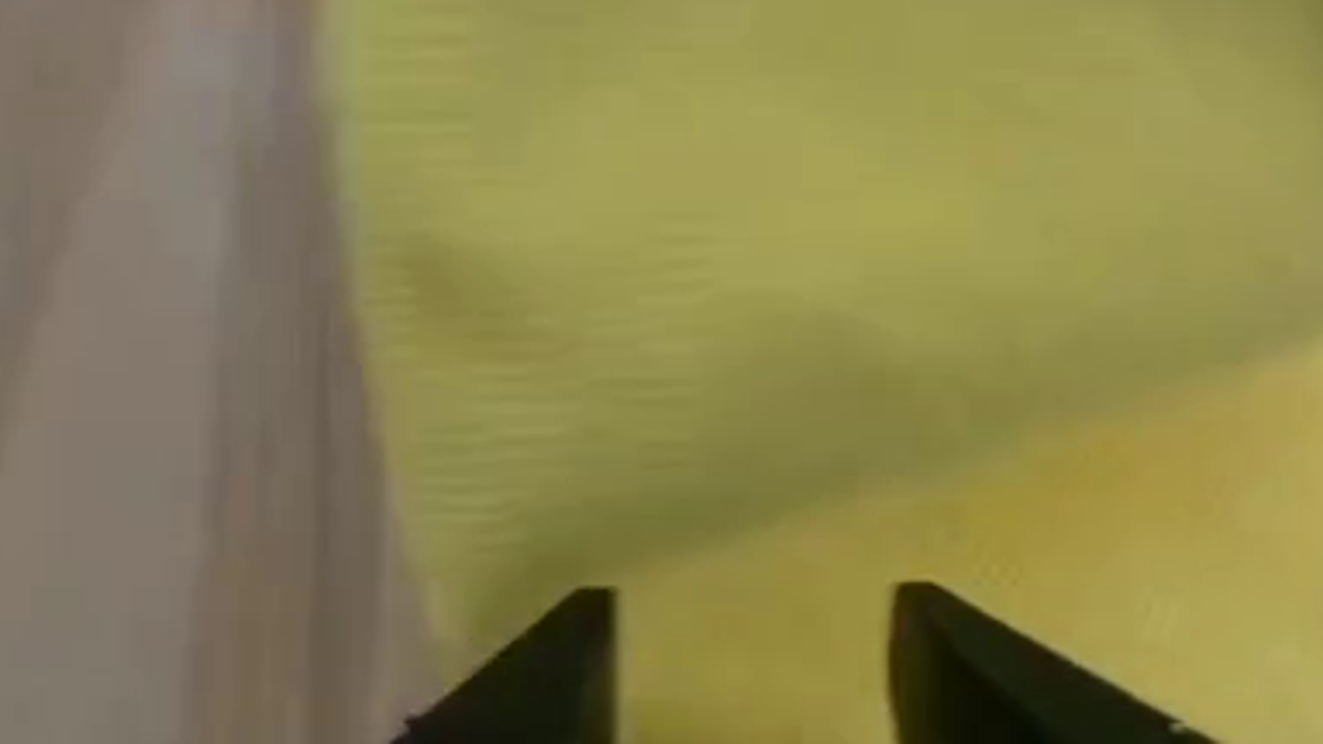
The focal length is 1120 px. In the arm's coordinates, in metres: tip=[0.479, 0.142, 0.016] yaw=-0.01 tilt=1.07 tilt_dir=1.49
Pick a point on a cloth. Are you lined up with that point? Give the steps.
Cloth: at (969, 170)
Going straight down, the gripper lands at: (713, 713)
Error right in the picture ≈ 0.038 m
Error up in the picture ≈ 0.080 m
Picture right, in the arm's axes = (cos(yaw), sin(yaw)) = (cos(-0.01), sin(-0.01)) = (1.000, -0.010)
Picture up, in the arm's axes = (-sin(yaw), cos(yaw)) = (0.010, 1.000)
Move = error right × picture right + error up × picture up = 0.038 × (1.000, -0.010) + 0.080 × (0.010, 1.000) = (0.039, 0.080) m
Target = tip + move = (0.479, 0.142) + (0.039, 0.080) = (0.518, 0.222) m
Distance to move = √(0.039² + 0.080²) = 0.089 m
Lined up (within 0.02 m)? 0.089 ≥ 0.02, so no
